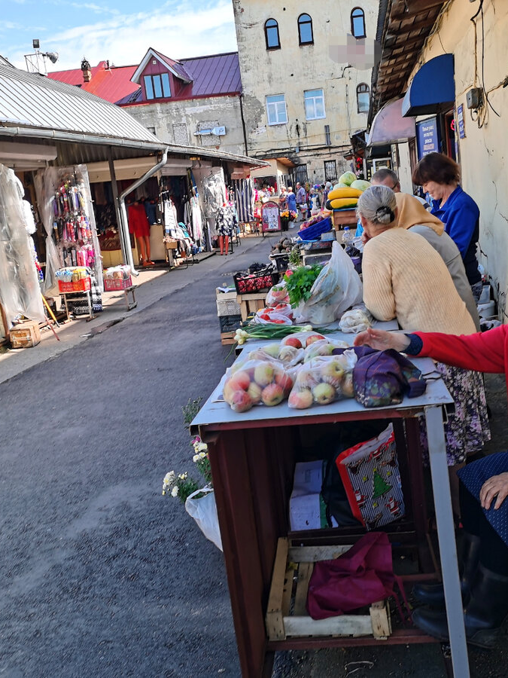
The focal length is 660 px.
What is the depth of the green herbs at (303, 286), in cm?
390.8
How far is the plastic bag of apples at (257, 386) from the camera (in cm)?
239.3
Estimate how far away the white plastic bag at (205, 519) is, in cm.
341.6
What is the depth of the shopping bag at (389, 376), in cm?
226.4
